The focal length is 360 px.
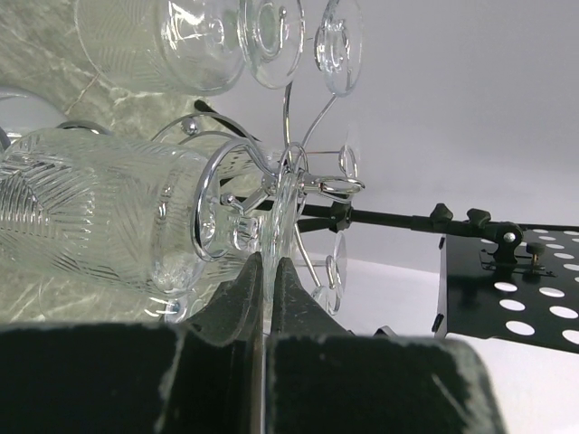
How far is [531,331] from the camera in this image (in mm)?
307

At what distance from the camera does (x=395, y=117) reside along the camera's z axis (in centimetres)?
61.1

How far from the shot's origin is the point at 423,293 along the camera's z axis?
1.041m

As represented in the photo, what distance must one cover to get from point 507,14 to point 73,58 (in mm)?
524

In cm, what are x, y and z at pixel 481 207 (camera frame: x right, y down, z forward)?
(40.6, -2.5, 73.8)

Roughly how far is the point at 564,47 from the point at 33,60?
2.045ft

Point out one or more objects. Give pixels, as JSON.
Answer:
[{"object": "ribbed wine glass", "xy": [100, 218]}]

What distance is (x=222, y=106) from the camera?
2.281 feet

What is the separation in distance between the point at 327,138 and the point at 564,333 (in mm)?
501

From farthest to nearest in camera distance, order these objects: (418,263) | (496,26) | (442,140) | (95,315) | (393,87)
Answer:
(418,263), (442,140), (393,87), (95,315), (496,26)

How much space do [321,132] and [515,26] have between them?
34.4 cm

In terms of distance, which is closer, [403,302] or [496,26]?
[496,26]

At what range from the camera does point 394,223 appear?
50.4 cm

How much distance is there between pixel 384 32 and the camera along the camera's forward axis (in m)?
0.483

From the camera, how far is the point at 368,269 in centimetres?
112.1

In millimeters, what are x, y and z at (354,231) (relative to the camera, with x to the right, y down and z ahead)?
(186, 33, 1001)

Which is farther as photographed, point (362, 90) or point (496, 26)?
point (362, 90)

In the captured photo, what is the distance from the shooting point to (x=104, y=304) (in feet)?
1.635
